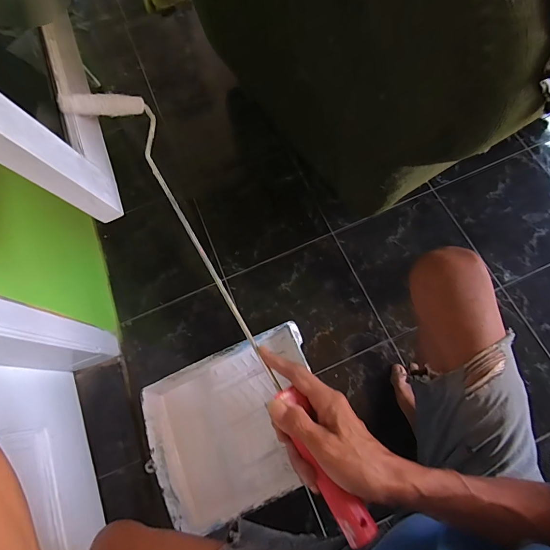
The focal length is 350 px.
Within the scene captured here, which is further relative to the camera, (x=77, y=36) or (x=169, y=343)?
(x=77, y=36)

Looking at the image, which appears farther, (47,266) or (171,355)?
(171,355)

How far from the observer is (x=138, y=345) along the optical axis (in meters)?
0.863

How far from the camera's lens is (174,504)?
2.264ft

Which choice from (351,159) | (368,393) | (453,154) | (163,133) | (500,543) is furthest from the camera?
(163,133)

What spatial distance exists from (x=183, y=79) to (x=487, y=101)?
4.144 ft

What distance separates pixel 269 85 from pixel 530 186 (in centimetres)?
75.1

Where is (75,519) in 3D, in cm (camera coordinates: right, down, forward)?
(-35.4, 43.5, 65.7)

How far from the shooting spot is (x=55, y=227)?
2.427ft

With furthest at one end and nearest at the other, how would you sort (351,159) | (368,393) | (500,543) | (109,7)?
(109,7)
(368,393)
(351,159)
(500,543)

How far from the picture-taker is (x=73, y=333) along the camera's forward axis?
2.277 feet

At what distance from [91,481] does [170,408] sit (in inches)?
7.67

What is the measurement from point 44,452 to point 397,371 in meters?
0.699

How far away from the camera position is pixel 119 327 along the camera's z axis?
873mm

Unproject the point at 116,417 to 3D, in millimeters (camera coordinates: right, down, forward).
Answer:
(-353, 317, 811)

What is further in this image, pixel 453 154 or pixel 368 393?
pixel 368 393

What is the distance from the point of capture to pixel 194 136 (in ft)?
3.900

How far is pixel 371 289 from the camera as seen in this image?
846 mm

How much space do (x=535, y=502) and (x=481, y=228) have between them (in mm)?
711

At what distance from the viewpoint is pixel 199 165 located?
42.77 inches

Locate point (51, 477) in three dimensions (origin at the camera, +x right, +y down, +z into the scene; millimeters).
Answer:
(-397, 360, 656)

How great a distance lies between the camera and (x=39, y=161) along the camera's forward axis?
1.167ft

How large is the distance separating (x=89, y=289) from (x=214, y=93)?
0.895 metres
